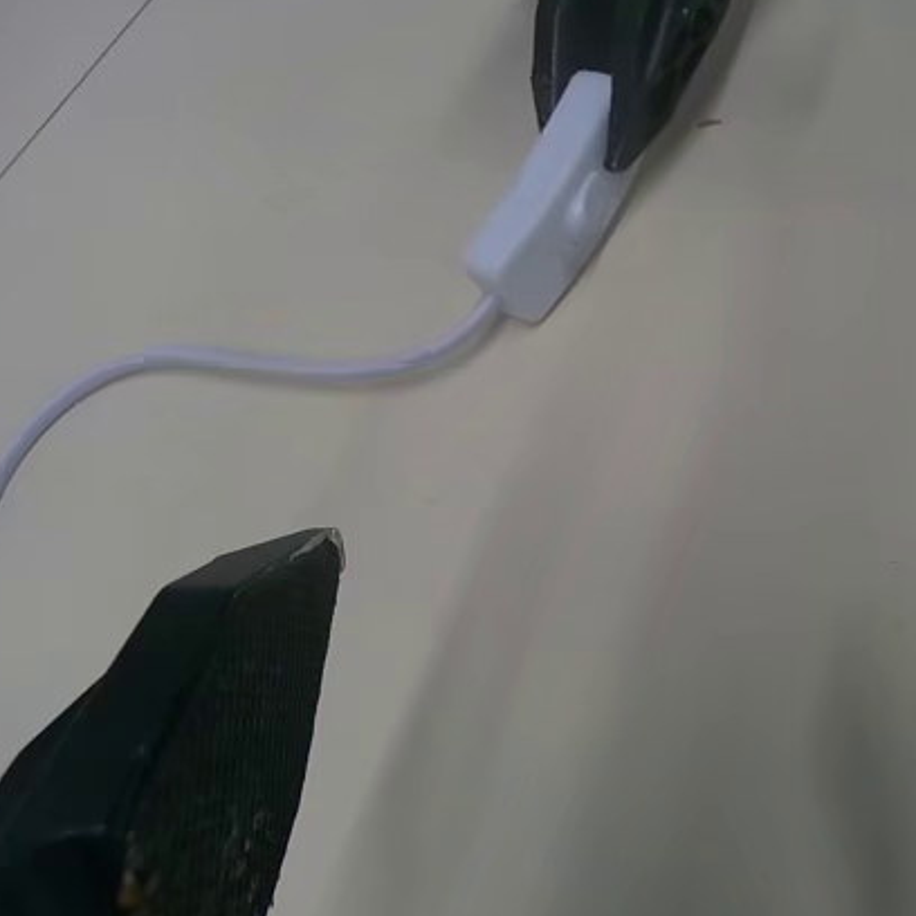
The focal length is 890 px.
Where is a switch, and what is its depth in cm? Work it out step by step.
Pixel: (551, 225)
Edges: (498, 304), (608, 124)
Size in pixels = sqrt((608 - 498)**2 + (304 - 124)**2) = 211 px
Physical size ~ 4.8 cm
Depth = focal length * physical size / size in pixels = 890 * 4.8 / 211 = 20.2 cm
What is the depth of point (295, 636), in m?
0.088
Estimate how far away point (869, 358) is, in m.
0.192
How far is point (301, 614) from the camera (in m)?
0.090
